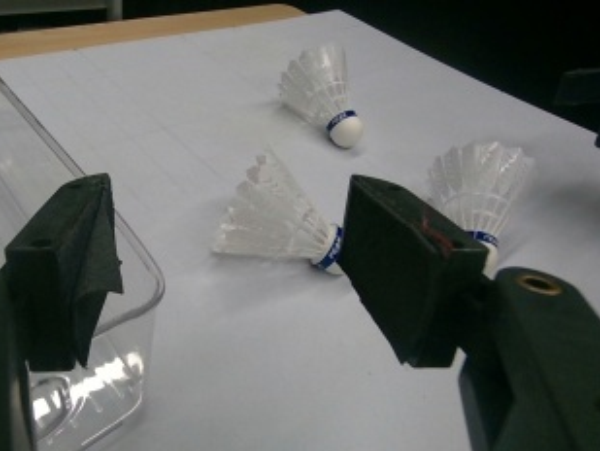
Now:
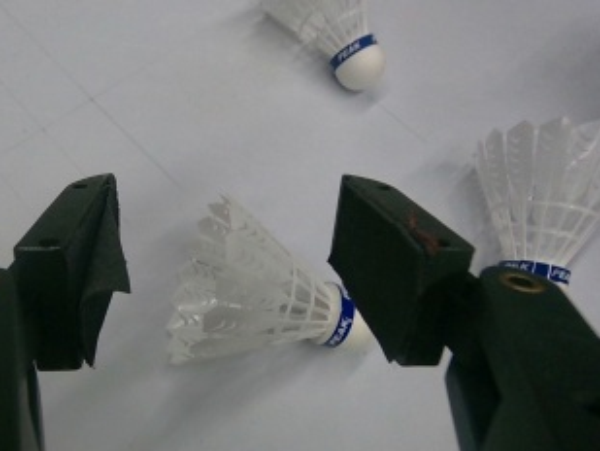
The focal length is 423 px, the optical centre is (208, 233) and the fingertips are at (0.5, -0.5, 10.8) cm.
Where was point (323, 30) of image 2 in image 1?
[321, 107]
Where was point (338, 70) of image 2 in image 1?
[332, 132]
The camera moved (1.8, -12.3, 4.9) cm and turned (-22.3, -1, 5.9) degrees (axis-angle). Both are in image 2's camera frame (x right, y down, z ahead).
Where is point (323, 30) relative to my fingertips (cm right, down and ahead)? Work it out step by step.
Match in image 1: (321, 107)
Lens distortion: small
With the camera's turn undone = (321, 107) rotated by (22.3, 1, -5.9) degrees = (330, -125)
Parallax in y = -125 - 30 = -155 px
Pixels from centre = -125 - 233 = -358 px
Depth = (focal length · move down - pixels from centre · move ahead) / parallax = (423 · (-12.3) - (-358) · 4.9) / (-155) = (-5202.9 - (-1754.2)) / (-155) = -3448.7 / (-155) = 22.2 cm
Right of the camera = (x - centre x) · depth / focal length = (323 - 208) · 22.2 / 423 = 6.0 cm
Down from the camera = (y - centre y) · depth / focal length = (30 - 233) · 22.2 / 423 = -10.7 cm
From the fingertips = (right, down, depth) - fingertips = (6.0, -10.7, 22.2) - (0.5, -0.5, 10.8) = (5.5, -10.2, 11.4) cm
Would the fingertips close on that exact spot? no
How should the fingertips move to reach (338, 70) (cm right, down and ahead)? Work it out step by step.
Match in image 1: (332, 132)
Lens distortion: small
With the camera's turn undone = (332, 132) rotated by (22.3, 1, -5.9) degrees = (344, -89)
Parallax in y = -89 - 70 = -159 px
Pixels from centre = -89 - 233 = -322 px
Depth = (focal length · move down - pixels from centre · move ahead) / parallax = (423 · (-12.3) - (-322) · 4.9) / (-159) = (-5202.9 - (-1577.8)) / (-159) = -3625.1 / (-159) = 22.8 cm
Right of the camera = (x - centre x) · depth / focal length = (338 - 208) · 22.8 / 423 = 7.0 cm
Down from the camera = (y - centre y) · depth / focal length = (70 - 233) · 22.8 / 423 = -8.8 cm
From the fingertips = (right, down, depth) - fingertips = (7.0, -8.8, 22.8) - (0.5, -0.5, 10.8) = (6.5, -8.3, 12.0) cm
Would the fingertips close on that exact spot? no
